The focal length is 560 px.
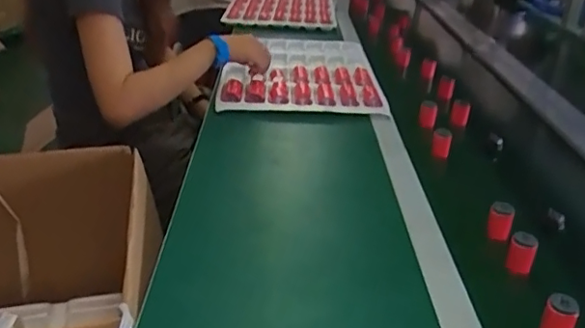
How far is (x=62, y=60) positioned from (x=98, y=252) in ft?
1.442

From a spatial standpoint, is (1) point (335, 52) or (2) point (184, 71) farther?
(1) point (335, 52)

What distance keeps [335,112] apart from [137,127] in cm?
39.2

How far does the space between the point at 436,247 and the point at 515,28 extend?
5.215 feet

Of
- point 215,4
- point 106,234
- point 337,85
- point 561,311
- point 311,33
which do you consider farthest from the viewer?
point 215,4

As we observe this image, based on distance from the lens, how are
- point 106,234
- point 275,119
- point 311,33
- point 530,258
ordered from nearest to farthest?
1. point 530,258
2. point 106,234
3. point 275,119
4. point 311,33

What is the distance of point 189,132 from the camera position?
126.6cm

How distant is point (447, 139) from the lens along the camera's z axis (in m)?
0.889

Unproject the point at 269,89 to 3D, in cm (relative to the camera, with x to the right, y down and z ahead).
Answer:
(-4.3, -14.1, 105.8)

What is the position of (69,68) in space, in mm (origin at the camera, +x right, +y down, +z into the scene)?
(-433, -184, 1087)

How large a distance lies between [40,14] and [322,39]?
2.212ft

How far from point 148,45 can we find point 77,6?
172 millimetres

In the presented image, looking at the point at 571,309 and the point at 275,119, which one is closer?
the point at 571,309

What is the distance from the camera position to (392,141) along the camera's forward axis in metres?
0.951

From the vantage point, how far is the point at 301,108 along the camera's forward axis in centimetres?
100.4

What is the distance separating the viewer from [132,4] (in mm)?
1086

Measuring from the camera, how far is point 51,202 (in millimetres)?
836

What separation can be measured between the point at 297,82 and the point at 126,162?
0.435m

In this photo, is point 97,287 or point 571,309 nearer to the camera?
point 571,309

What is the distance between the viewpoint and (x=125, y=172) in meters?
0.809

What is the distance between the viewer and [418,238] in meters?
0.743

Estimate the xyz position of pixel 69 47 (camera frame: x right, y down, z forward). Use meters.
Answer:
(-0.424, -0.222, 1.068)

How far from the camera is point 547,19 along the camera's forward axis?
181.7 cm
